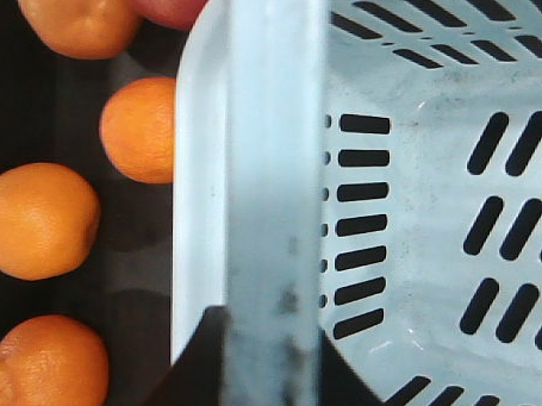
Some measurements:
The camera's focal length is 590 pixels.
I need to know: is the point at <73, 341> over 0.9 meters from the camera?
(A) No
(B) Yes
A
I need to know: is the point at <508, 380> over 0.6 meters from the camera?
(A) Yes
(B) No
B
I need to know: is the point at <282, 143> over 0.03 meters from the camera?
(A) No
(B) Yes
B
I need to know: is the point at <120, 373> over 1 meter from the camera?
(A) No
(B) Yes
A
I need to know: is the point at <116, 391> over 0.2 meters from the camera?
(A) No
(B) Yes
B
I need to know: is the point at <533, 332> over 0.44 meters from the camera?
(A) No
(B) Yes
A
